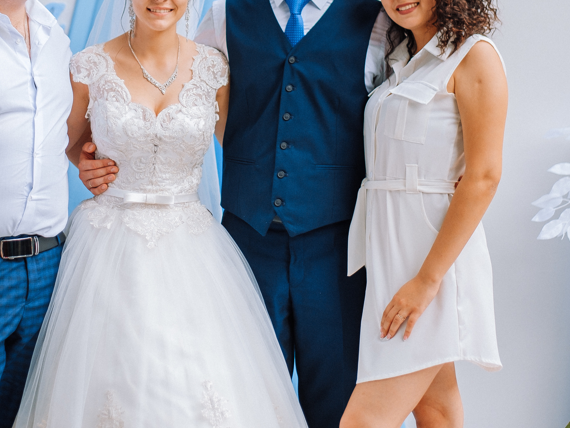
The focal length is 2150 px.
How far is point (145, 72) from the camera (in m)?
4.650
